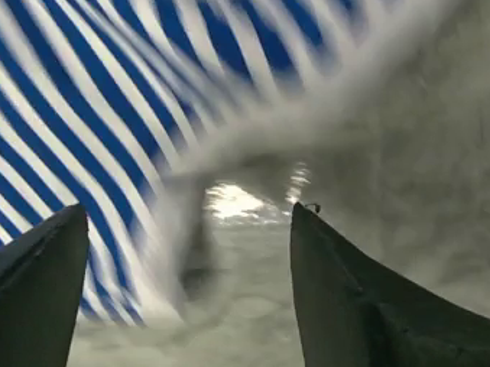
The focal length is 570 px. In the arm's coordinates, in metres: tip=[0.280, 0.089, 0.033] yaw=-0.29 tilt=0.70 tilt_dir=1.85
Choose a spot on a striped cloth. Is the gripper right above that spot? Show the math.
Striped cloth: at (10, 15)
Spot straight below the gripper: (220, 192)
Error right in the picture: about -0.070 m
Error up in the picture: about 0.050 m
Picture right, in the arm's axes = (cos(yaw), sin(yaw)) = (cos(-0.29), sin(-0.29)) = (0.958, -0.286)
Picture up, in the arm's axes = (-sin(yaw), cos(yaw)) = (0.286, 0.958)
Move = error right * picture right + error up * picture up = -0.070 * (0.958, -0.286) + 0.050 * (0.286, 0.958) = (-0.053, 0.068) m
Target = tip + move = (0.280, 0.089) + (-0.053, 0.068) = (0.227, 0.157) m
Distance to move = sqrt((-0.053)^2 + 0.068^2) = 0.086 m
Lined up (within 0.02 m)? 0.086 >= 0.02, so no
